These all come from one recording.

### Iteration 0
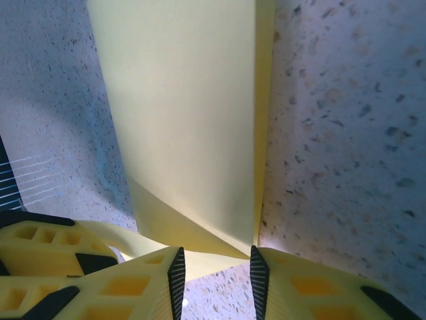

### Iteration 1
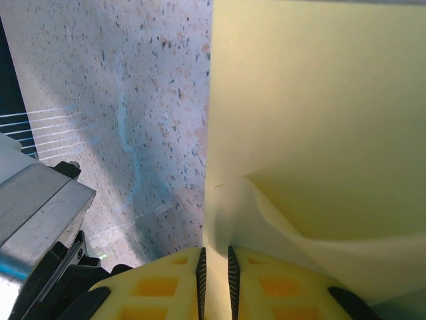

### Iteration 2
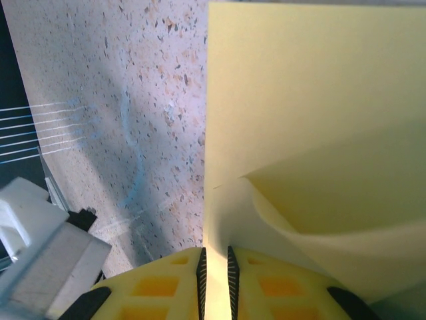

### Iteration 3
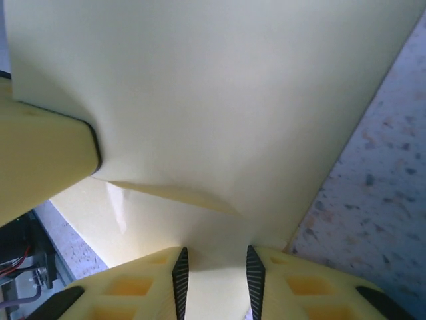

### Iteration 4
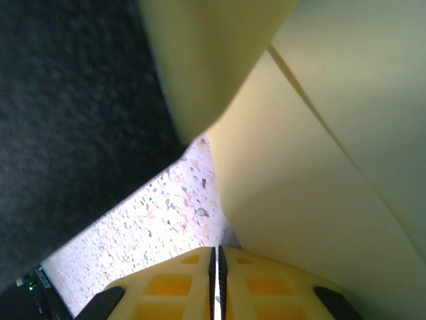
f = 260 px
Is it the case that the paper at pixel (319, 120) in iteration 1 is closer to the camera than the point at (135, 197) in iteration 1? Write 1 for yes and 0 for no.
1
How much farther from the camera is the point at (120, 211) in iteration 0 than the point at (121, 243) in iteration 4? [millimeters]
44 millimeters
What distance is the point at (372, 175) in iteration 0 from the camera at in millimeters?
69 millimeters
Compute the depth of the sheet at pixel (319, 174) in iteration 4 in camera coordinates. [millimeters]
64 millimeters
